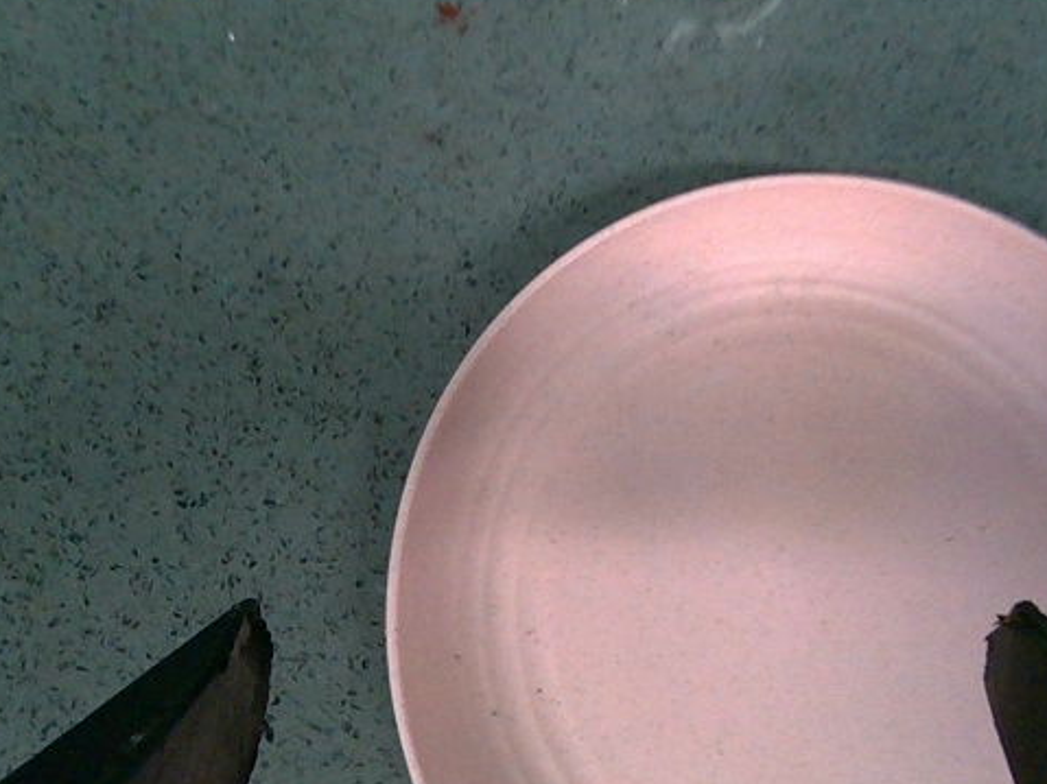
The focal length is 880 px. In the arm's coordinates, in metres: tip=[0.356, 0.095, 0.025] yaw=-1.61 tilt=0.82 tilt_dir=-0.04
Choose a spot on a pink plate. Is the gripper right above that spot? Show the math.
Pink plate: pixel (739, 481)
Where the gripper would land: (571, 682)
Gap right in the image: about 0.045 m
Gap up in the image: about 0.054 m
Image right, in the arm's axes = (cos(yaw), sin(yaw)) = (cos(-1.61), sin(-1.61)) = (-0.039, -0.999)
Image up, in the arm's axes = (-sin(yaw), cos(yaw)) = (0.999, -0.039)
Move = gap right * image right + gap up * image up = 0.045 * (-0.039, -0.999) + 0.054 * (0.999, -0.039) = (0.052, -0.047) m
New position = tip + move = (0.356, 0.095) + (0.052, -0.047) = (0.408, 0.048) m
Length of the move = sqrt(0.052^2 + (-0.047)^2) = 0.070 m
Lined up (within 0.02 m)? 0.070 >= 0.02, so no
